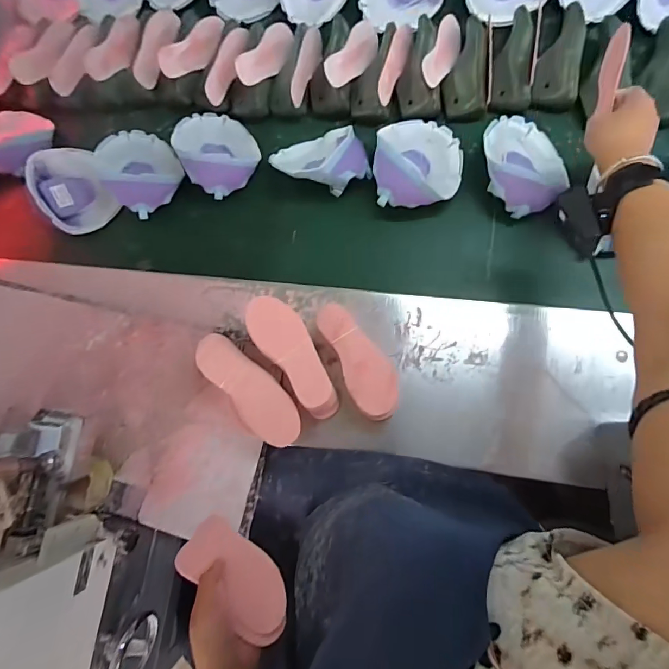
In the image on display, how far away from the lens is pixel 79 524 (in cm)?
49.0

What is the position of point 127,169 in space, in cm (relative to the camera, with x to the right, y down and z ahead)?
(-34.6, -27.6, 70.8)

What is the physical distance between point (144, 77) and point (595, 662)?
0.908 meters

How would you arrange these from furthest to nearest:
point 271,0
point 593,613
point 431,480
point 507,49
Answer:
point 271,0, point 507,49, point 431,480, point 593,613

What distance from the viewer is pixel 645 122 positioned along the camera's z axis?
485 millimetres

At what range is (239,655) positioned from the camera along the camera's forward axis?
1.430 feet

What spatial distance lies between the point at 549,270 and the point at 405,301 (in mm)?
214

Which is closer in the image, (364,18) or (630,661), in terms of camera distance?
(630,661)

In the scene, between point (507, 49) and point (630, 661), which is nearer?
point (630, 661)

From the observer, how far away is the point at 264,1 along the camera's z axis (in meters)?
0.785

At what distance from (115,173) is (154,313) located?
0.808 feet

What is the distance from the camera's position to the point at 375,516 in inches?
16.25

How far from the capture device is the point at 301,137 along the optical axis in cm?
72.8

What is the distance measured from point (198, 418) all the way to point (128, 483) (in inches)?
5.32

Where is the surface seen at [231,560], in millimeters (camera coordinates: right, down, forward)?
(-121, 266, 500)

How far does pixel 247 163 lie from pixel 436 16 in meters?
0.398

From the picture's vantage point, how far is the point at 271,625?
1.473ft

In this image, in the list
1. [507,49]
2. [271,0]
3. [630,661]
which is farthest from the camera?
[271,0]

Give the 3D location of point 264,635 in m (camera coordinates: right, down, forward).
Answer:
(-0.073, 0.316, 0.445)

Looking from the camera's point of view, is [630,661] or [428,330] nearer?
[630,661]

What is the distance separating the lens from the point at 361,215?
69.1cm

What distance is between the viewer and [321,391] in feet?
1.749

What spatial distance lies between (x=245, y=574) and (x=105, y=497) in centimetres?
26.0
